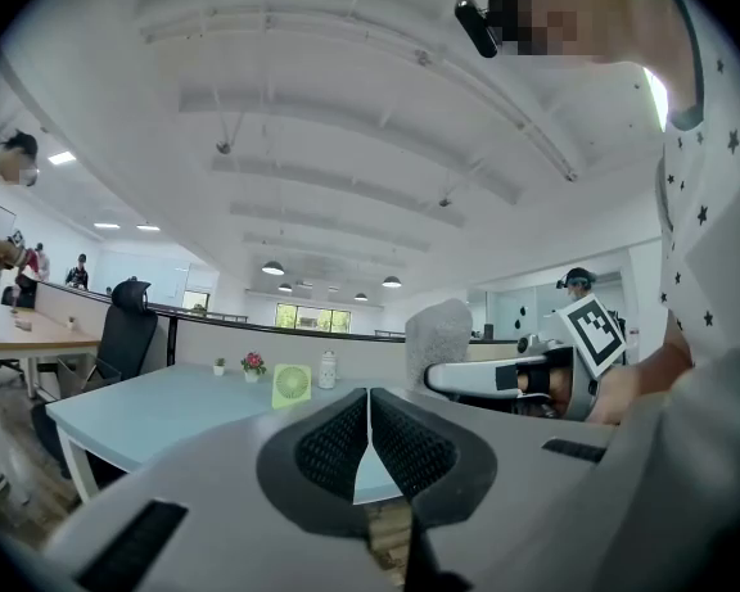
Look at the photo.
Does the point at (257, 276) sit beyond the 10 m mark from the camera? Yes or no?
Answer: no
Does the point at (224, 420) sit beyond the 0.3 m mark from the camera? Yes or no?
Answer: yes
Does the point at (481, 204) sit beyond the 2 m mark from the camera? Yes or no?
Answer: yes
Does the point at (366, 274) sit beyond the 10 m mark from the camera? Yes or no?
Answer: no
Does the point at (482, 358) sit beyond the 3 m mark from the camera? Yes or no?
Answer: no
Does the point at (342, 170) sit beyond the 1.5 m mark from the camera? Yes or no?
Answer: yes
